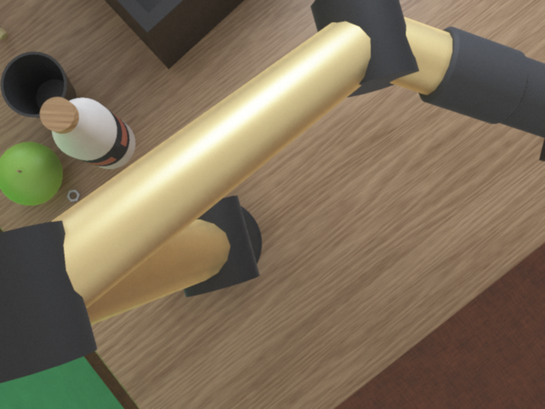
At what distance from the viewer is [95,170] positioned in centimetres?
89.8

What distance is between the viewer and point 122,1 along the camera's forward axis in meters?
0.73

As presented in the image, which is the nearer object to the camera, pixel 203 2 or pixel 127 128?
pixel 203 2

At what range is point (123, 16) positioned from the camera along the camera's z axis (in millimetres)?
844

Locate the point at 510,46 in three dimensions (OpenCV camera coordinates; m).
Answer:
(0.281, -0.187, 0.909)

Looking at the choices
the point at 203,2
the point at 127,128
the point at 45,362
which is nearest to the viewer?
the point at 45,362

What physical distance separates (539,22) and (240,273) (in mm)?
481

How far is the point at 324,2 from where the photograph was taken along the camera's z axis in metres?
0.65

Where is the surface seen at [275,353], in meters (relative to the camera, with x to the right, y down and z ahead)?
(0.004, 0.173, 0.894)

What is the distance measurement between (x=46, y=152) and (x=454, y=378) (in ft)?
3.78

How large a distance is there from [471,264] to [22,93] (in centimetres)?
54.8

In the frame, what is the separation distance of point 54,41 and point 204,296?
34.5cm

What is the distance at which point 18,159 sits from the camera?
0.83 meters

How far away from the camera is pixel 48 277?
1.472 ft

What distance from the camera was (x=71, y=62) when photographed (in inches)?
35.49

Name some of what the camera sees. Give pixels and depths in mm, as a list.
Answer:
- cup (34, 83): 880 mm
- bottle (88, 131): 725 mm

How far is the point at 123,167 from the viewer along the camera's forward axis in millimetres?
899

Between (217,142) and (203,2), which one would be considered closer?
(217,142)
